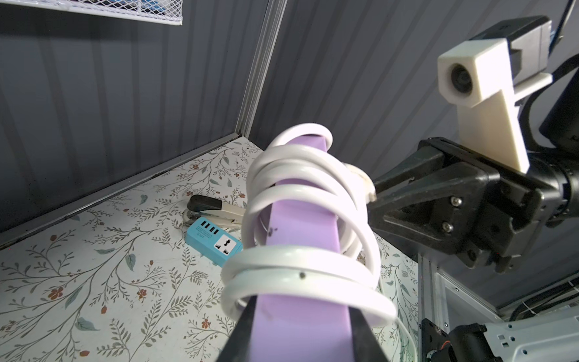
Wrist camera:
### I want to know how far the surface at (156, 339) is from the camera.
Roughly 0.076 meters

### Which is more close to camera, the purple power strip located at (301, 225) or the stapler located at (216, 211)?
The purple power strip

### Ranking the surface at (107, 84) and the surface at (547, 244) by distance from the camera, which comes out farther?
The surface at (547, 244)

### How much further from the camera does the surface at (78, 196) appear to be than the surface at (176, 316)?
Roughly 0.372 meters

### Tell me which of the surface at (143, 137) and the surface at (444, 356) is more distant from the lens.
The surface at (143, 137)

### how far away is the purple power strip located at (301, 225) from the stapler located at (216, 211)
Roughly 0.424 meters

